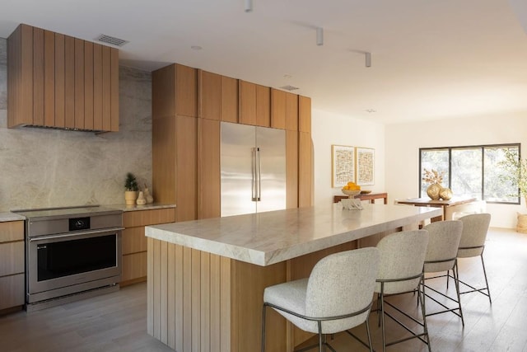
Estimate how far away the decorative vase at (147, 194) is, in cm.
447.3
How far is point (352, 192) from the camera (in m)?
3.627
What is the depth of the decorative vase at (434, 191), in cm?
585.5
